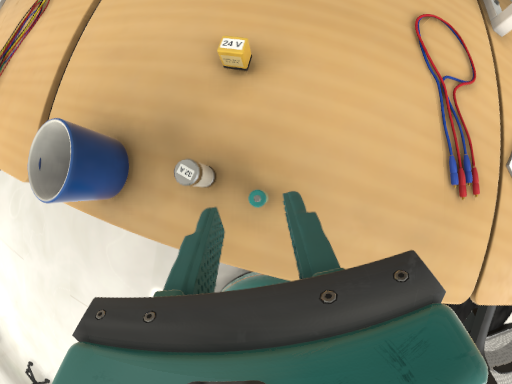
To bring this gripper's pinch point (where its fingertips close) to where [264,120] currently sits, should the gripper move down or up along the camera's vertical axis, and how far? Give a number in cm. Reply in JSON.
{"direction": "up", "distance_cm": 8.7}

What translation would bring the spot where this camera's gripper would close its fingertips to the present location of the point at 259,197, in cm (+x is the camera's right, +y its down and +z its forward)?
(0.5, -0.9, 3.5)

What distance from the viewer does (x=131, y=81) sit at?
25.3 cm

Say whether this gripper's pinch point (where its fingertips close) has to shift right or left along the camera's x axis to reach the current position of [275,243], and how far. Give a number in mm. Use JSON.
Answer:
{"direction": "right", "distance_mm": 22}

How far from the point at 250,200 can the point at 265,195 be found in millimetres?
13

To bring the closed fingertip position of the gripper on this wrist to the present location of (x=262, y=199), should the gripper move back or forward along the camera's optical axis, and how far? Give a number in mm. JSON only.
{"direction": "forward", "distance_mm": 36}

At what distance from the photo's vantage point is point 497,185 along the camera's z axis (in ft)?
0.686

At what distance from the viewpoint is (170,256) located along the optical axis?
3.360 feet

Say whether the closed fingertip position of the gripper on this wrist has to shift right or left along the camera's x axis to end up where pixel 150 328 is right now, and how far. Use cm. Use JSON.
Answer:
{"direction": "left", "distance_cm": 2.7}

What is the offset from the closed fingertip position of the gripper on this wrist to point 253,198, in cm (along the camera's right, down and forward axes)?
(0.0, -0.8, 3.7)

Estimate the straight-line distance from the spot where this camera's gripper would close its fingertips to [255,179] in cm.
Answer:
9.0

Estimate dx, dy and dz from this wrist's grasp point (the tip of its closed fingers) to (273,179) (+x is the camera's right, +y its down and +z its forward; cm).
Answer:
(2.0, -2.6, 8.5)

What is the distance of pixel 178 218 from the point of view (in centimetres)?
24.5

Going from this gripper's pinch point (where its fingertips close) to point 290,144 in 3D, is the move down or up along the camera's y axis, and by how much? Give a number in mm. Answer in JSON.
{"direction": "up", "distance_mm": 61}

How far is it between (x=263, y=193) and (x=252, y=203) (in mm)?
12

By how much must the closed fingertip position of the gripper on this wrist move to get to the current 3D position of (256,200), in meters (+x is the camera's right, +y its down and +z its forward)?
(0.003, -0.007, 0.036)

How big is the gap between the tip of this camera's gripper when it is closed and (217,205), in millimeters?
97

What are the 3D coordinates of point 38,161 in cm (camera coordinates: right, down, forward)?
(-22.6, -3.2, 17.5)

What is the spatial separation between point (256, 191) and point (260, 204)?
0.035ft

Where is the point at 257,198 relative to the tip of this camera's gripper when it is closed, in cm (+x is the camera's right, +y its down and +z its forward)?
(0.3, -0.9, 3.6)
